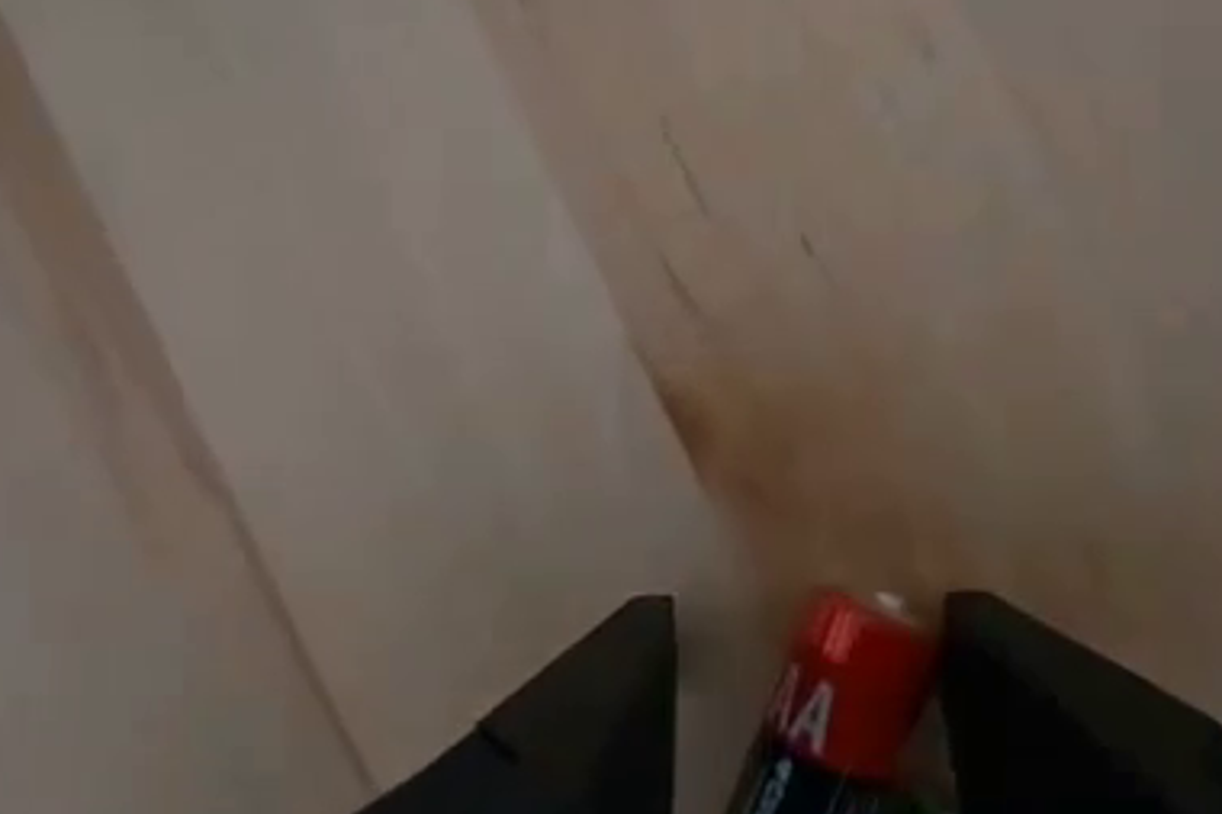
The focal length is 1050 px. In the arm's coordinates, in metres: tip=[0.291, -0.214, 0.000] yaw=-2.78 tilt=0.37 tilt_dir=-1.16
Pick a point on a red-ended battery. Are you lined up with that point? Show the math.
Red-ended battery: at (815, 805)
Going straight down, the gripper lands at: (800, 641)
Error right in the image ≈ -0.001 m
Error up in the image ≈ -0.013 m
Image right, in the arm's axes = (cos(yaw), sin(yaw)) = (cos(-2.78), sin(-2.78)) = (-0.935, -0.354)
Image up, in the arm's axes = (-sin(yaw), cos(yaw)) = (0.354, -0.935)
Move = error right × image right + error up × image up = -0.001 × (-0.935, -0.354) + (-0.013) × (0.354, -0.935) = (-0.004, 0.013) m
New position = tip + move = (0.291, -0.214) + (-0.004, 0.013) = (0.287, -0.201) m
Length of the move = √((-0.004)² + 0.013²) = 0.014 m
Lined up (within 0.02 m)? 0.014 < 0.02, so yes
